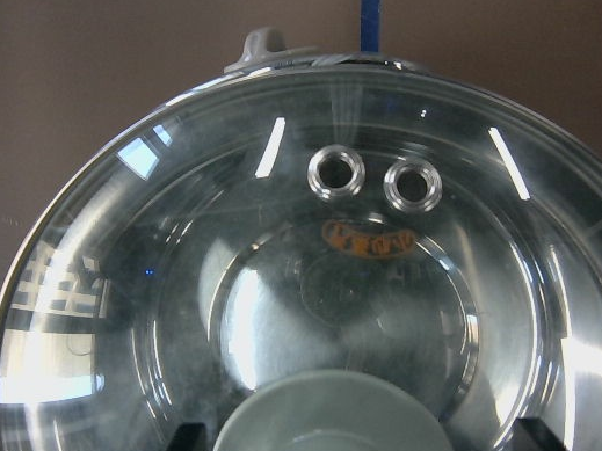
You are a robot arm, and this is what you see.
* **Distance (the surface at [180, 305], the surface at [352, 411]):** 13.0 cm.
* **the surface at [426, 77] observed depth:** 16.4 cm.
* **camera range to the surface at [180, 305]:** 24.8 cm.
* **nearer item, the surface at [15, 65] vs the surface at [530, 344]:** The surface at [530, 344].
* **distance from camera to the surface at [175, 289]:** 24.3 cm.
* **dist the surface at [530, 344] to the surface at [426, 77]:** 13.4 cm.
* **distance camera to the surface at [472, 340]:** 25.4 cm.
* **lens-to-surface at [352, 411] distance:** 13.8 cm.
